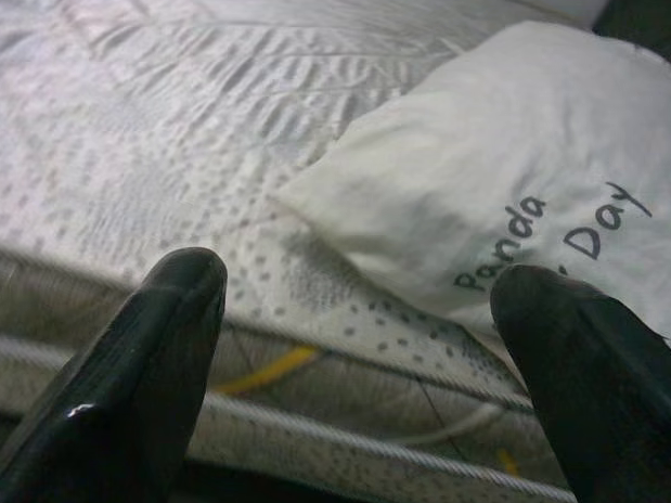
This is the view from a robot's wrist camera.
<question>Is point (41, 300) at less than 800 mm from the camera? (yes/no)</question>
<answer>yes</answer>
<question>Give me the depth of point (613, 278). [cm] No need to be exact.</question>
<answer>roughly 29 cm</answer>
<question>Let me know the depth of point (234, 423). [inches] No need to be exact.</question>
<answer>roughly 14 in</answer>
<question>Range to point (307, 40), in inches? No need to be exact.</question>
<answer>roughly 28 in</answer>
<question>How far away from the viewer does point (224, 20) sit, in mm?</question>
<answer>roughly 681 mm</answer>
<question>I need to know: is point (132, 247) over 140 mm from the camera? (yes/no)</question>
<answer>yes</answer>
